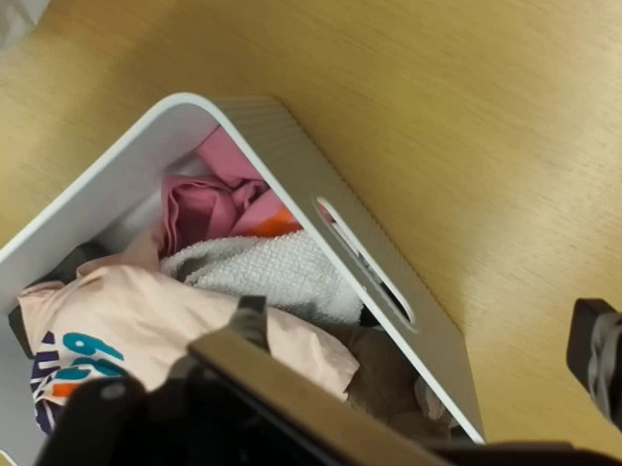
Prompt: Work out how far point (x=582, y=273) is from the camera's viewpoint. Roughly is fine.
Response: ~44 cm

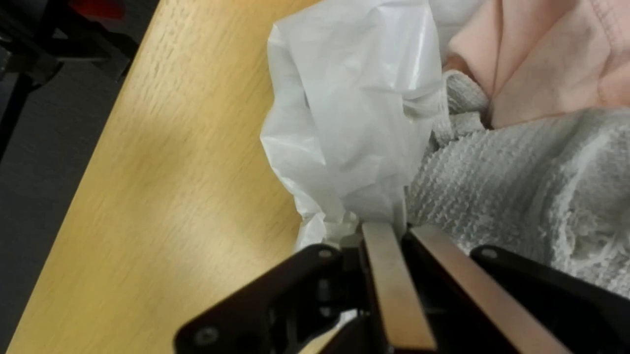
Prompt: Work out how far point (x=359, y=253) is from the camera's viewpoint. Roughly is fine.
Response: ~13 cm

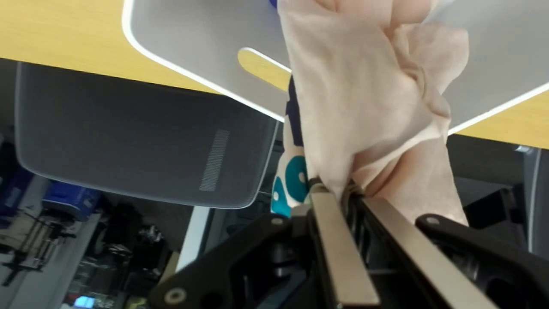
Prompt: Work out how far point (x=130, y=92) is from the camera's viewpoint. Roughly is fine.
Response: ~57 cm

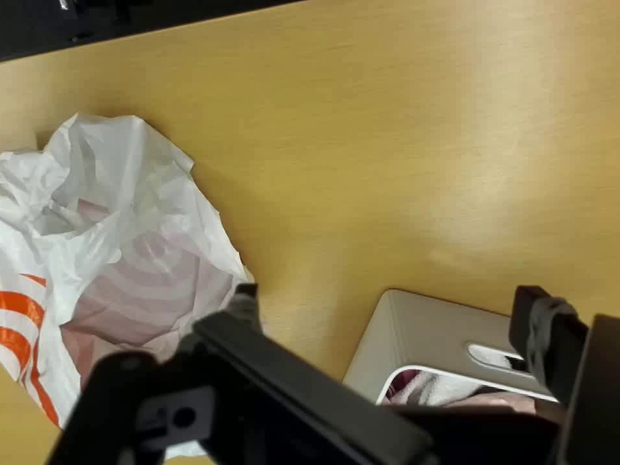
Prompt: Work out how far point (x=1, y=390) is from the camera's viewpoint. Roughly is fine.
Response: ~75 cm

